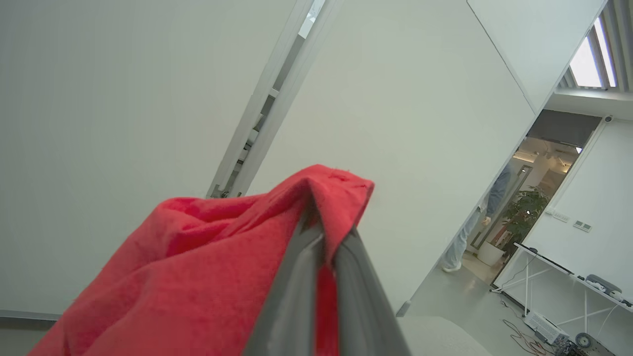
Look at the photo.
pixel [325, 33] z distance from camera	524 mm
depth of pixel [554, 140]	3218 mm
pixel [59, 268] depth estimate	495 mm
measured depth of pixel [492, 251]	3879 mm
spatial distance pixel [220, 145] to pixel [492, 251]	4721 mm
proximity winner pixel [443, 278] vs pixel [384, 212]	pixel [384, 212]
